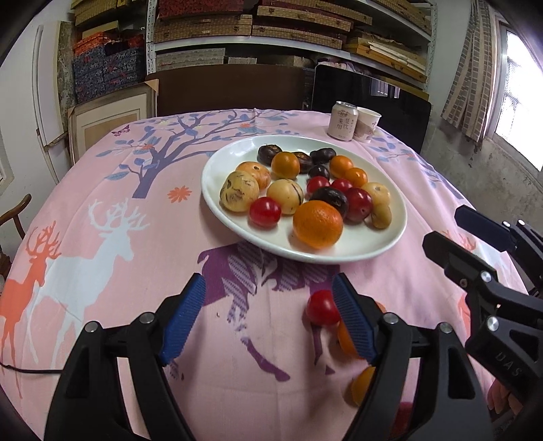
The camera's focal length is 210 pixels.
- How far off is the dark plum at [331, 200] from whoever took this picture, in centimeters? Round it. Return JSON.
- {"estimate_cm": 20}
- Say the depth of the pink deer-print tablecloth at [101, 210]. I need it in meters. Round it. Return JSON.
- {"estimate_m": 0.21}
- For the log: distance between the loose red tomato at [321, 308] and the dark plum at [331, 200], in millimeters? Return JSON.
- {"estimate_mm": 105}
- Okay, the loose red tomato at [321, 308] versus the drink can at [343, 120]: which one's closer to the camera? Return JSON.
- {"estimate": "loose red tomato"}
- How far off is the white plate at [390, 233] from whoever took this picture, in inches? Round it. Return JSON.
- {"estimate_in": 8}
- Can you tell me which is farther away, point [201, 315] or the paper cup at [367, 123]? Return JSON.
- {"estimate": "paper cup at [367, 123]"}
